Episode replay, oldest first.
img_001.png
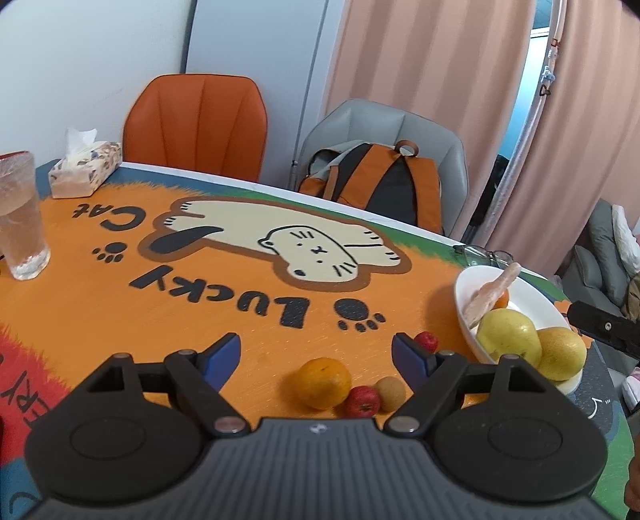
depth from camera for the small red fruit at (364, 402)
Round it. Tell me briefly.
Estimated at 19 cm.
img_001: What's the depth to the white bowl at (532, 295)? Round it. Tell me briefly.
Somewhere near 33 cm.
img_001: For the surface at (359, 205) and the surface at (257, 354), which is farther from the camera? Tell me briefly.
The surface at (359, 205) is further.
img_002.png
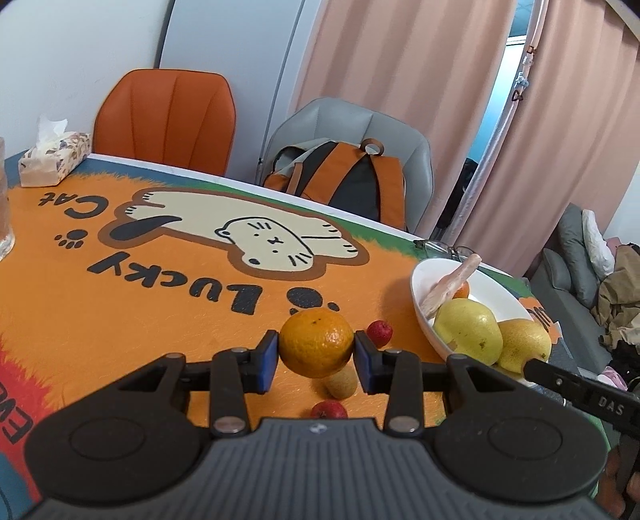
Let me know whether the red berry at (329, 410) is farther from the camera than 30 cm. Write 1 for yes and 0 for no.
0
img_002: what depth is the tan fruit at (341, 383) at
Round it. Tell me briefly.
Estimated at 21 cm.
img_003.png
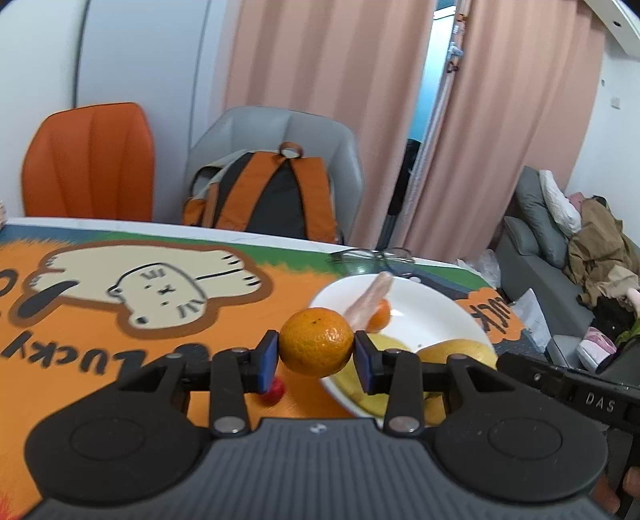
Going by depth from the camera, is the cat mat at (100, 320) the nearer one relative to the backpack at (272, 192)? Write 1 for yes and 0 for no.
1
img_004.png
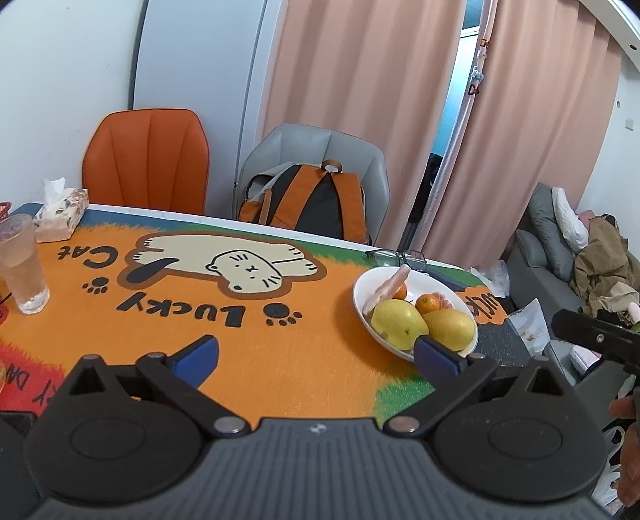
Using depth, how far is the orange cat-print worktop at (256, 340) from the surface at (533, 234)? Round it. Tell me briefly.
I get 218 cm.
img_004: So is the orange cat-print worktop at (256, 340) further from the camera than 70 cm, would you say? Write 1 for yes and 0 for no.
0
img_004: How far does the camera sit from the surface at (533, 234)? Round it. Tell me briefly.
174 cm from the camera.
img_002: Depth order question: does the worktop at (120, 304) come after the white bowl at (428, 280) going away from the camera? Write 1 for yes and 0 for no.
0
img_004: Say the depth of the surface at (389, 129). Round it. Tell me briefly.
144 cm or so.
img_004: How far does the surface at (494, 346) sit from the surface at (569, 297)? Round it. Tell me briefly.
Close to 161 cm.
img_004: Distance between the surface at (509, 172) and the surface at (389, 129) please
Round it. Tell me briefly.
Close to 87 cm.
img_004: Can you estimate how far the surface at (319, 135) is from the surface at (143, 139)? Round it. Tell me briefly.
Estimated: 63 cm.
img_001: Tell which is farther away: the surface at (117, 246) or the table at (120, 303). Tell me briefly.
The surface at (117, 246) lies farther out.
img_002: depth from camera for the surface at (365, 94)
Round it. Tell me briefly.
It's 125 cm away.
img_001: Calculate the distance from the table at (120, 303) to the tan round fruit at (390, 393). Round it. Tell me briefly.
approx 25 cm
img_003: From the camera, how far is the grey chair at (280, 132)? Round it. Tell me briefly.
I'd estimate 76 cm.
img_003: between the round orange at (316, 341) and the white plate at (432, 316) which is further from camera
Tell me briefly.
The white plate is the more distant one.
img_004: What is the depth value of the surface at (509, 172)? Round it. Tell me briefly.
155 cm or so.
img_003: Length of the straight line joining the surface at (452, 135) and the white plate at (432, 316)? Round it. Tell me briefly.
It's about 141 cm.
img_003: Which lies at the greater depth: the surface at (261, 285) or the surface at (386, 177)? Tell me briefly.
The surface at (386, 177) is the more distant one.
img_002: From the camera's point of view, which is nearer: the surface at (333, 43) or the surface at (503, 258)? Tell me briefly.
The surface at (333, 43) is the nearer one.
